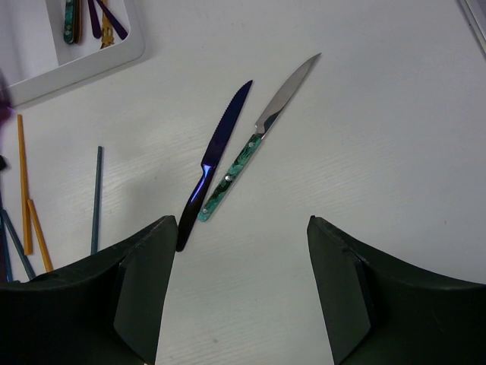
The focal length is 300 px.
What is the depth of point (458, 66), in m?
0.32
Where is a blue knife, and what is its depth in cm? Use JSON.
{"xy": [218, 142], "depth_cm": 34.8}
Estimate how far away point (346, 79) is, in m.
0.34
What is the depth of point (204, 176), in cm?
34.6
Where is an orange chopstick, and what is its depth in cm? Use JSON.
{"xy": [46, 258], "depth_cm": 36.4}
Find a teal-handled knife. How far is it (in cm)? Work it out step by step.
Position in the image: (291, 85)
Edge pixels: (199, 220), (307, 60)
Span in the image = sqrt((307 - 199)^2 + (220 - 60)^2) = 193 px
Physical span ≈ 22.1 cm
Distance from the camera = focal length * physical span / span in the image = 300 * 22.1 / 193 = 34.4 cm
